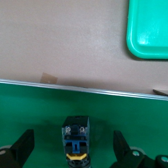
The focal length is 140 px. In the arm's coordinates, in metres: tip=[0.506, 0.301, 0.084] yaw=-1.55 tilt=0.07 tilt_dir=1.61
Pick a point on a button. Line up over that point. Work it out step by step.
Button: at (75, 139)
Going straight down, the gripper lands at: (74, 133)
Gap right in the picture ≈ 0.003 m
Gap up in the picture ≈ 0.003 m
Picture right, in the arm's axes = (cos(yaw), sin(yaw)) = (cos(-1.55), sin(-1.55)) = (0.021, -1.000)
Picture up, in the arm's axes = (-sin(yaw), cos(yaw)) = (1.000, 0.021)
Move = gap right × picture right + gap up × picture up = 0.003 × (0.021, -1.000) + 0.003 × (1.000, 0.021) = (0.003, -0.003) m
Target = tip + move = (0.506, 0.301) + (0.003, -0.003) = (0.509, 0.298) m
Length of the move = √(0.003² + (-0.003)²) = 0.004 m
Lined up already (within 0.02 m)? 0.004 < 0.02, so yes
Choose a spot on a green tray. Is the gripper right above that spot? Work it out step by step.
Green tray: at (161, 31)
Going straight down, the gripper lands at: (74, 133)
Gap right in the picture ≈ 0.138 m
Gap up in the picture ≈ 0.137 m
Picture right, in the arm's axes = (cos(yaw), sin(yaw)) = (cos(-1.55), sin(-1.55)) = (0.021, -1.000)
Picture up, in the arm's axes = (-sin(yaw), cos(yaw)) = (1.000, 0.021)
Move = gap right × picture right + gap up × picture up = 0.138 × (0.021, -1.000) + 0.137 × (1.000, 0.021) = (0.140, -0.135) m
Target = tip + move = (0.506, 0.301) + (0.140, -0.135) = (0.646, 0.166) m
Length of the move = √(0.140² + (-0.135)²) = 0.194 m
Lined up (within 0.02 m)? 0.194 ≥ 0.02, so no
